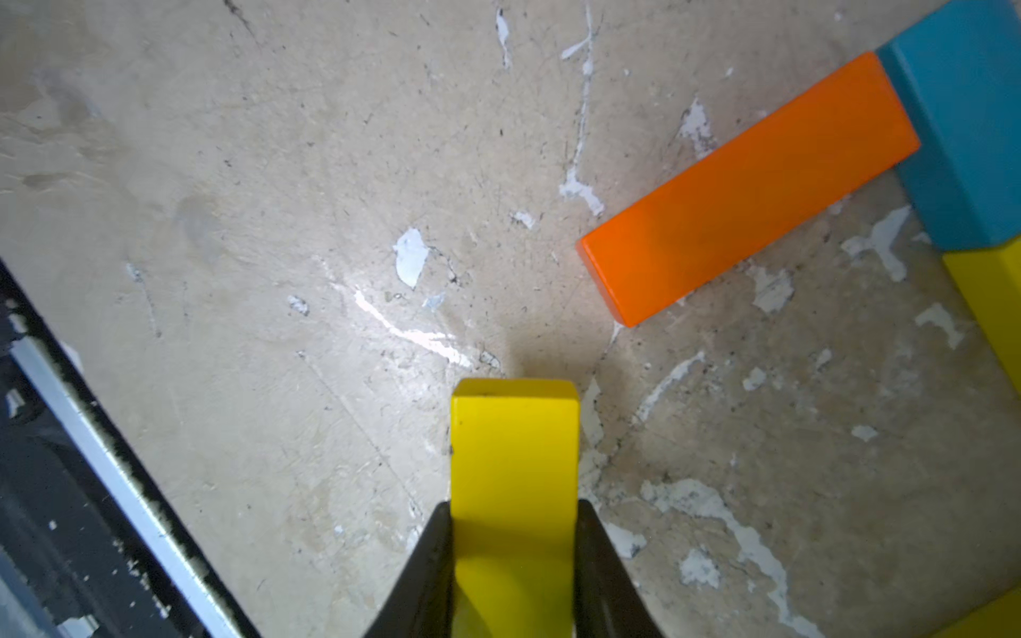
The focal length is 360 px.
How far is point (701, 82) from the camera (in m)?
0.111
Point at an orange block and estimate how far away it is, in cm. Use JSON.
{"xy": [838, 136], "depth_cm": 9.7}
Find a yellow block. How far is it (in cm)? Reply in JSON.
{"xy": [512, 417], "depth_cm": 8.1}
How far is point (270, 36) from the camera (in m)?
0.117
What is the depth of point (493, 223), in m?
0.118
